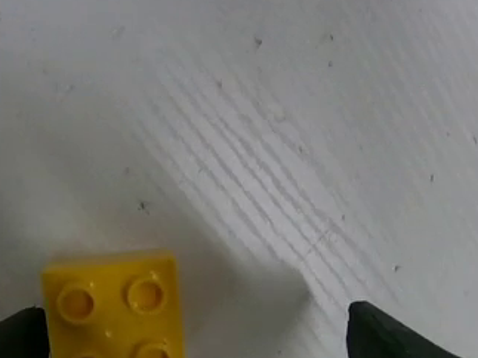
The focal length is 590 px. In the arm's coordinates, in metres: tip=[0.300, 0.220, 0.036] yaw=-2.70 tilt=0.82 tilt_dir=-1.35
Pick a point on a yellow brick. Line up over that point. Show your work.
Yellow brick: pixel (111, 323)
Going straight down, the gripper lands at: (190, 310)
Gap right in the picture: about -0.022 m
Gap up in the picture: about 0.002 m
Picture right, in the arm's axes = (cos(yaw), sin(yaw)) = (cos(-2.70), sin(-2.70)) = (-0.904, -0.427)
Picture up, in the arm's axes = (-sin(yaw), cos(yaw)) = (0.427, -0.904)
Move = gap right * picture right + gap up * picture up = -0.022 * (-0.904, -0.427) + 0.002 * (0.427, -0.904) = (0.021, 0.008) m
Target = tip + move = (0.300, 0.220) + (0.021, 0.008) = (0.321, 0.228) m
Distance to move = sqrt(0.021^2 + 0.008^2) = 0.022 m
Already lined up (within 0.02 m)? 0.022 >= 0.02, so no
